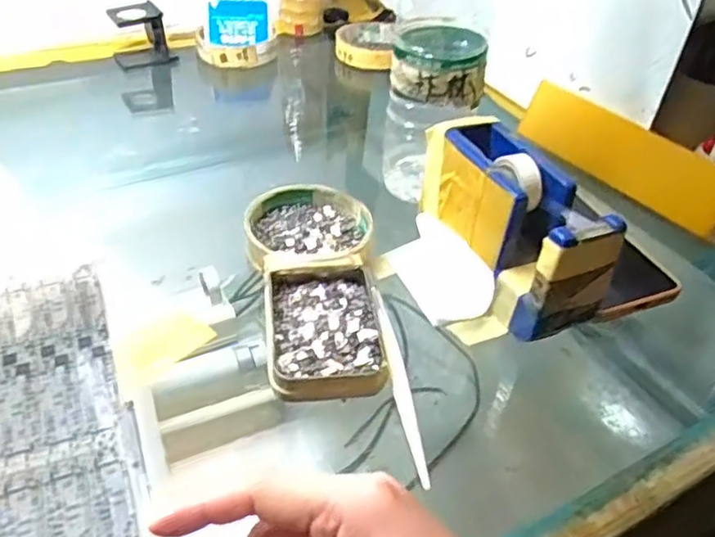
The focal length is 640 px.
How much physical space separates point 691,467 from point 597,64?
34.6cm

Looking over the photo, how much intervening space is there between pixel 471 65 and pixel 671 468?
263mm

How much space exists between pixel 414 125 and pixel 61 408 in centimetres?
28.9

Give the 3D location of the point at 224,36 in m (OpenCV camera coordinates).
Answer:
(-0.136, -0.238, 0.659)

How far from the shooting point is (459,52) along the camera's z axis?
0.451 meters

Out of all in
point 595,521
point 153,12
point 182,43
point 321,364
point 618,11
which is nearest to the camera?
point 595,521

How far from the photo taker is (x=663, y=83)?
1.580 feet

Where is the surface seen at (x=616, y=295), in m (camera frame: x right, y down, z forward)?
(0.249, 0.026, 0.617)

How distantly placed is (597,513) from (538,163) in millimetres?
192

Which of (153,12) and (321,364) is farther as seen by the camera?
(153,12)

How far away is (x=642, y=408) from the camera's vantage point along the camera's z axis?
565 mm

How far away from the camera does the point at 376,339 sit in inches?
13.90

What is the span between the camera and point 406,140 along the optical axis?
466 millimetres

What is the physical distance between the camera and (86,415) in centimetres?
31.3

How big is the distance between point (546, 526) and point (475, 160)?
20.1 centimetres

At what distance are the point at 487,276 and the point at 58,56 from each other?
51.9cm

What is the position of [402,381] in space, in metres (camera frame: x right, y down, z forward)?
(0.023, 0.059, 0.337)

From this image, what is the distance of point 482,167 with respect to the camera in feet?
1.223

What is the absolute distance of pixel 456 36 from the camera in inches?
17.71

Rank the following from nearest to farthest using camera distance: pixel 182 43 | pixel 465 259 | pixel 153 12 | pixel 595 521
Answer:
1. pixel 595 521
2. pixel 465 259
3. pixel 153 12
4. pixel 182 43

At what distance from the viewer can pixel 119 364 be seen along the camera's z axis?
0.341 m

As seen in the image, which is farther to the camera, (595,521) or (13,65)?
(13,65)

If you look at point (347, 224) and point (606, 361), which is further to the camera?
point (606, 361)
